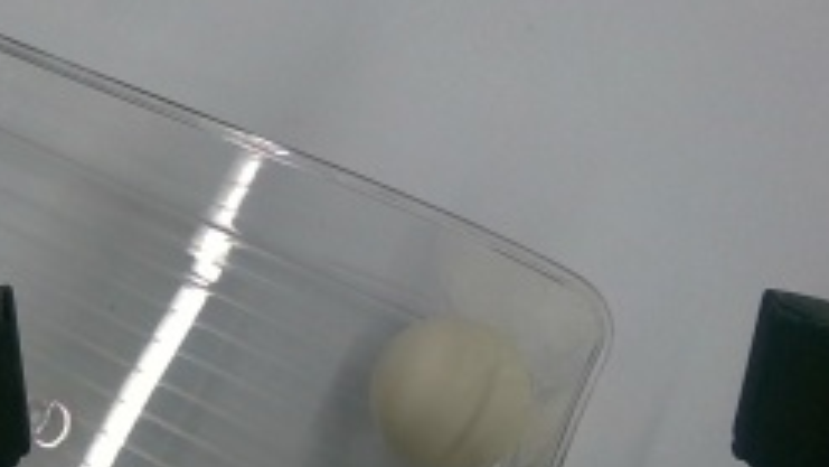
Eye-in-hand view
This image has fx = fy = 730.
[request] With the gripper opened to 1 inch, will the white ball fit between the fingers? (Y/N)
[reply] N
